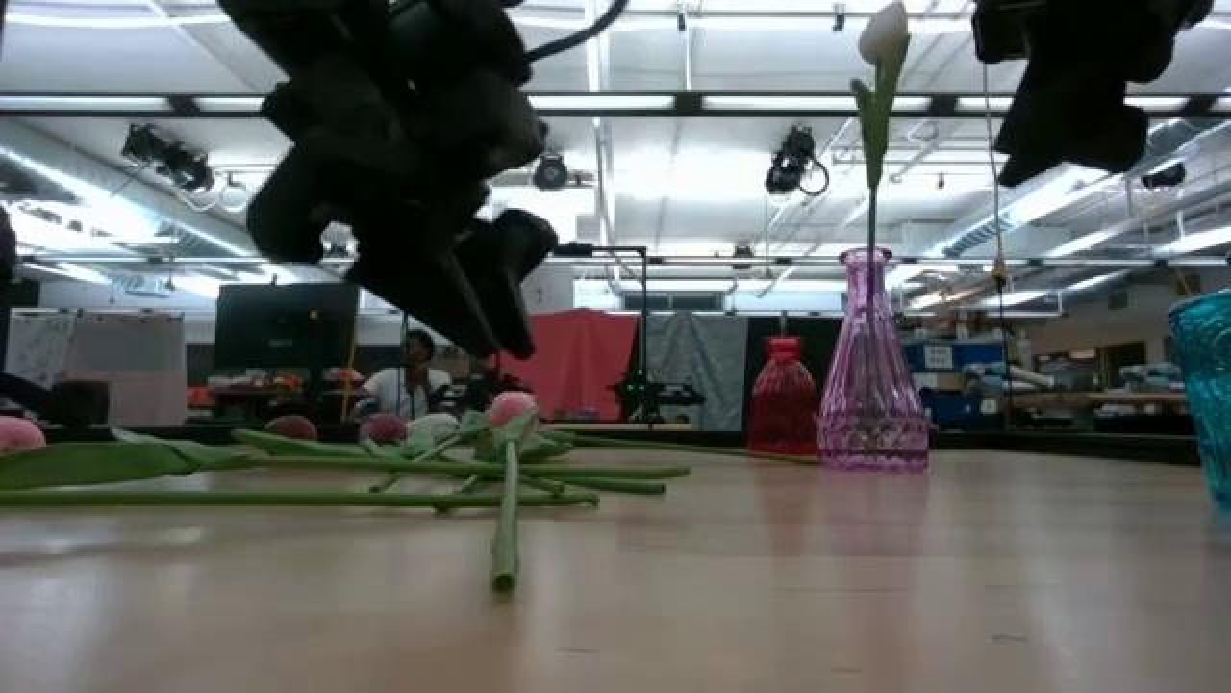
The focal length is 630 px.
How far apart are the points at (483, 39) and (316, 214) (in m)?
0.15
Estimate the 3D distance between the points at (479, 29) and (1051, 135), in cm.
35.0
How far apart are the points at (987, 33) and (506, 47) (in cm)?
31.9
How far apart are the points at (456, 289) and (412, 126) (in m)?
0.10
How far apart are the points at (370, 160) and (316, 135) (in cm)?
2.3
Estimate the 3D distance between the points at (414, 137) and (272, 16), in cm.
12.2
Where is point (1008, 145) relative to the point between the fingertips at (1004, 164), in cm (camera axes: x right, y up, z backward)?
-0.8, 0.6, 1.6
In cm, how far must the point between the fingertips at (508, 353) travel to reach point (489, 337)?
2.0
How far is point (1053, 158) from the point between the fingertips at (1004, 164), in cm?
3.1
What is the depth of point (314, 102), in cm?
35.1
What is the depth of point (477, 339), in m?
0.30
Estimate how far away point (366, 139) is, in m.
0.33
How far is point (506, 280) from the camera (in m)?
0.35
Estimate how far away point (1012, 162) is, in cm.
39.0
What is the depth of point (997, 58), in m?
0.43
